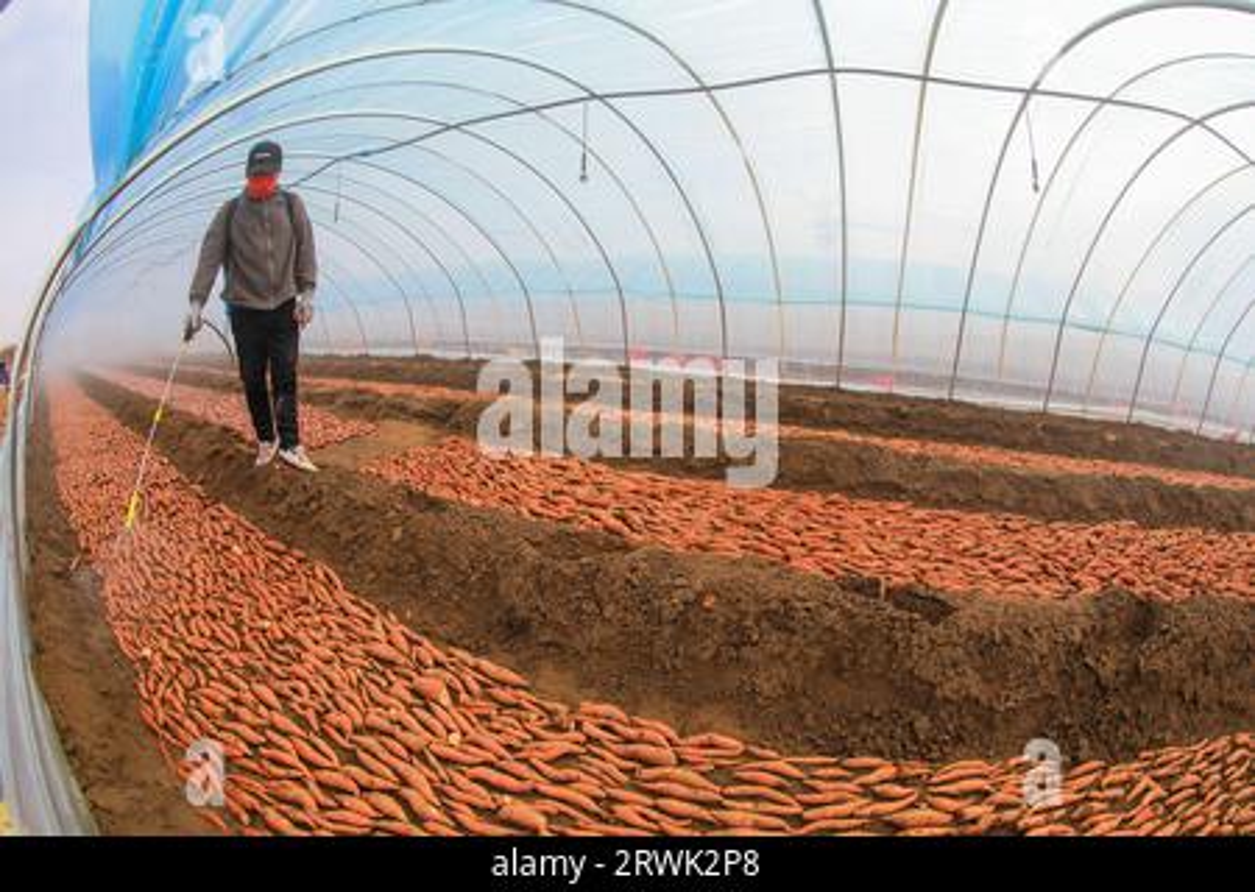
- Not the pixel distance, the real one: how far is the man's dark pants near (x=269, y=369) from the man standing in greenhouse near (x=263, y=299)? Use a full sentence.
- The distance from the man's dark pants near (x=269, y=369) to the man standing in greenhouse near (x=263, y=299) is 0.48 meters.
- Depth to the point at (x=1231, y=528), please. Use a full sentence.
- Judging by eye, the point at (x=1231, y=528) is 5.17 meters from the camera.
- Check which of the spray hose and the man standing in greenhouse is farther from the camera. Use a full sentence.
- Seen from the camera, of the spray hose and the man standing in greenhouse the further one is the spray hose.
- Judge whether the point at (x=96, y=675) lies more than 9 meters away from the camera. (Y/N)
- N
